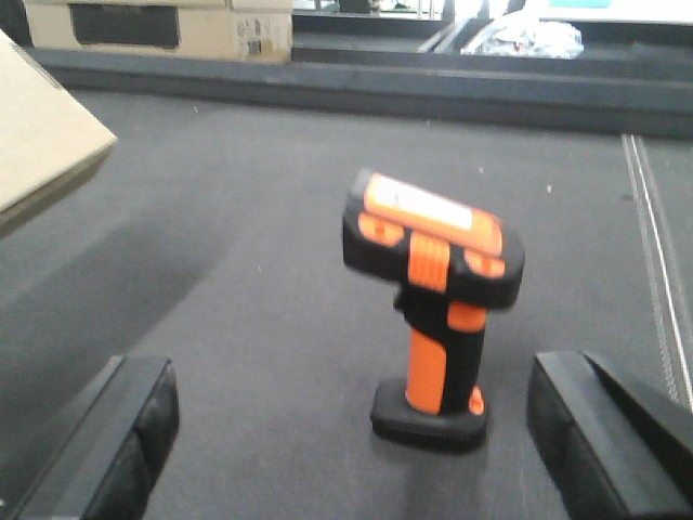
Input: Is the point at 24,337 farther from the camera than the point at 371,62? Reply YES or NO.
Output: NO
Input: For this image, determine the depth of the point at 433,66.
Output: Looks like 111.1 centimetres.
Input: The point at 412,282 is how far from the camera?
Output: Approximately 28.7 centimetres.
